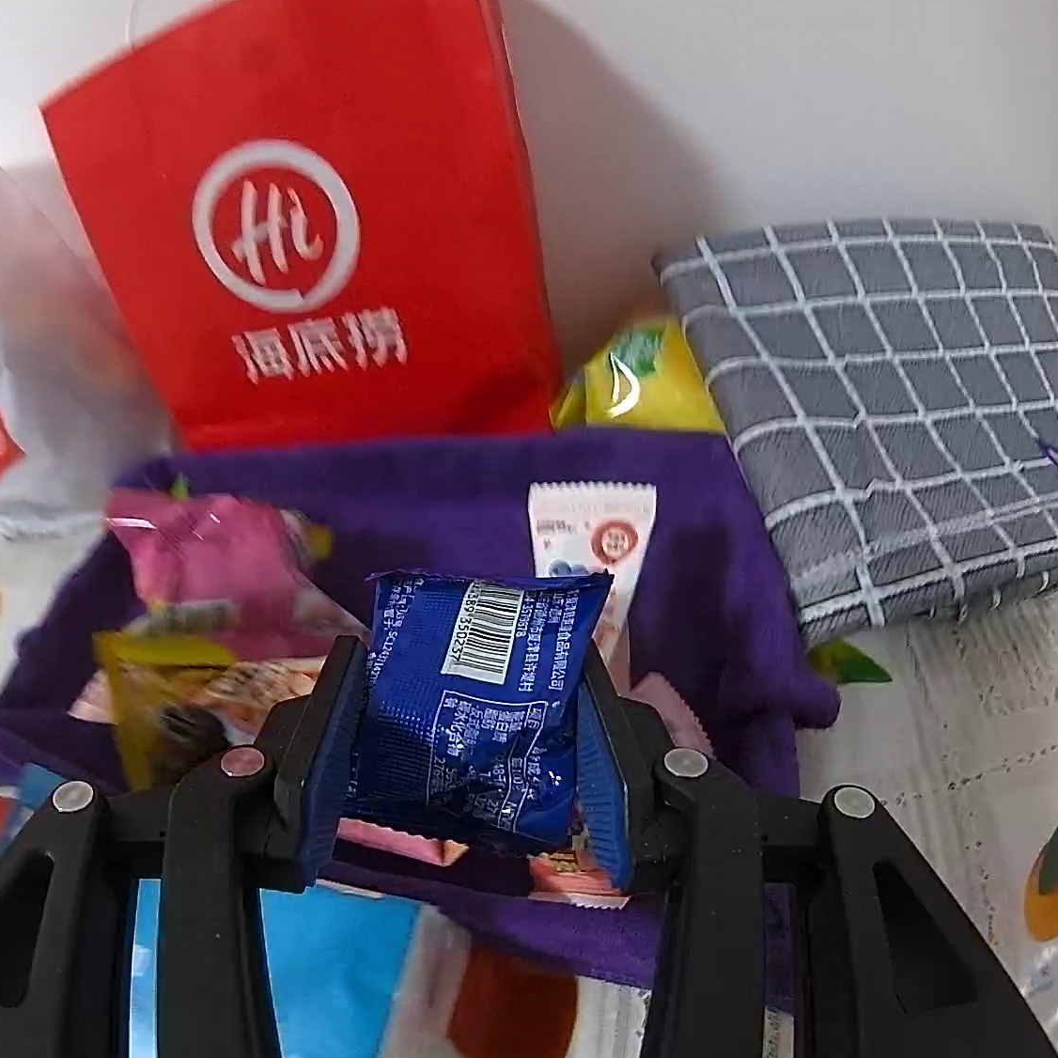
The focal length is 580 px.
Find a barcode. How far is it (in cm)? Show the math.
Pixel: (488, 635)
Endpoints: (454, 626), (514, 638)
Size in the image = √((514 - 454)² + (638 - 626)²) = 61 px
Physical size ≈ 1.2 cm
Depth = focal length × physical size / size in the image = 580 × 1.2 / 61 = 11.4 cm
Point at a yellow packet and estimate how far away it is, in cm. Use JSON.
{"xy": [642, 374], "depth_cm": 27.9}
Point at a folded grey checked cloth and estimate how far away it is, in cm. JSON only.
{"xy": [914, 421], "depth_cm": 22.1}
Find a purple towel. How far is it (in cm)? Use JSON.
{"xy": [717, 581], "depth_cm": 20.4}
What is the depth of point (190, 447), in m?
0.334
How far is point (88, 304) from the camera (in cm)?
30.1
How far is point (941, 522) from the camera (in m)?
0.183
